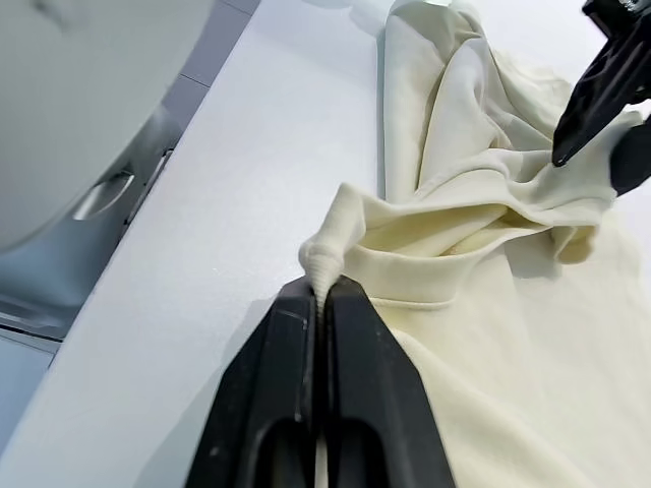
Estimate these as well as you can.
Can you tell how far the spot at (112,366) is from the camera? Measure in cm. Round it. Write numbers in words. Answer: Nine centimetres
how far the spot at (196,397) from the spot at (131,338)
Measure in cm. Round it. Write numbers in words. Answer: Three centimetres
Is the spot at (196,397) set back farther from the camera than the spot at (625,127)? Answer: No
Where along the depth axis is the spot at (195,307), counting from the camera? Measure in cm. Round it. Write numbers in words. Answer: Ten centimetres
Compute the norm of the vector from the spot at (186,294) to the spot at (335,172). Measure in cm. Round it. Write numbers in words. Answer: Nine centimetres
Depth check: is the spot at (186,294) in front of the spot at (335,172) from the camera's point of view? Answer: Yes
How far does the camera sit from the spot at (131,338)? Measure in cm. Round it. Write numbers in words. Answer: Nine centimetres
How far is the spot at (112,366) located from the spot at (625,127)? Measure in cm. Round it. Write numbers in words. Answer: Twenty-five centimetres
